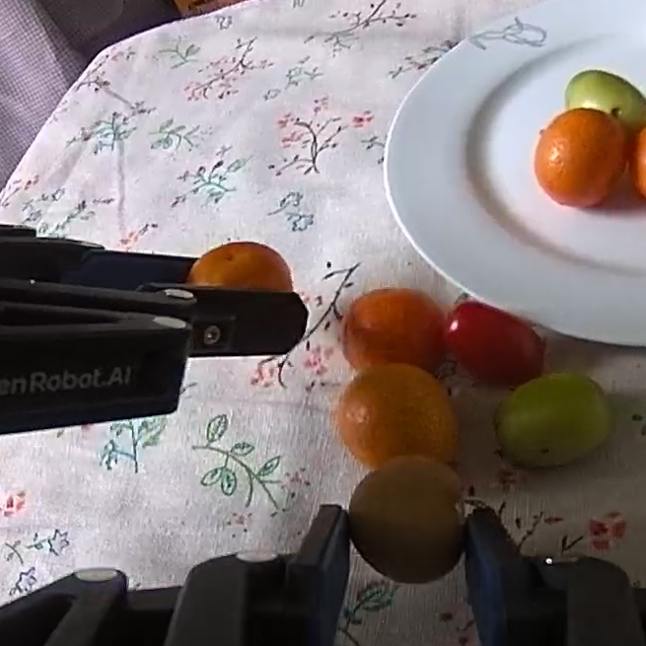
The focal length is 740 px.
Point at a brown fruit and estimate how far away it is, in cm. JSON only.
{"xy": [406, 520], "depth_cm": 13.7}
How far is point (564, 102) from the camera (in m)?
0.282
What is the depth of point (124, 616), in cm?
8.6
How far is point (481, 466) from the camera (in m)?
0.203
